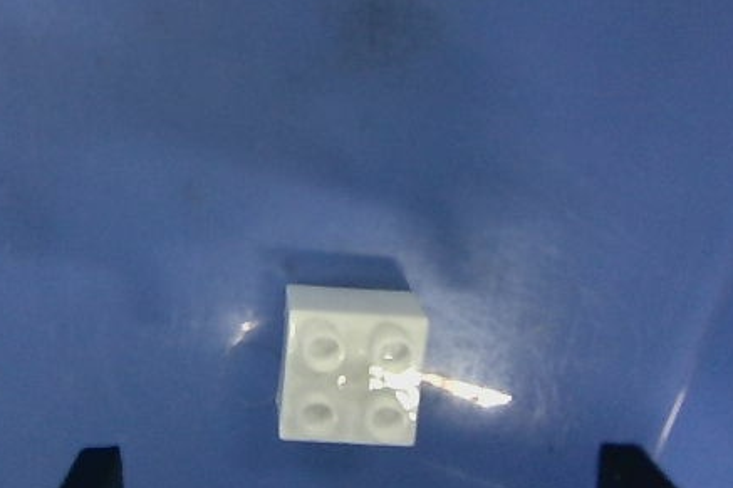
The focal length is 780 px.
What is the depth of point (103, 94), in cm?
19.2
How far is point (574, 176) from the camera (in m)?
0.201
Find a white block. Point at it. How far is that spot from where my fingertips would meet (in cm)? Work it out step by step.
Where the fingertips would meet: pixel (363, 455), depth ≈ 16.0 cm
White block: pixel (353, 341), depth ≈ 18.5 cm
Ahead = object depth - fingertip depth = 18.5 - 16.0 = 2.5 cm
Right of the fingertips ≈ -0.1 cm
Down from the fingertips ≈ -1.8 cm
Distance = √(ahead² + right² + down²) = √(2.5² + (-0.1)² + (-1.8)²) = 3.1 cm
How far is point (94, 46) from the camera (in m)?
0.190
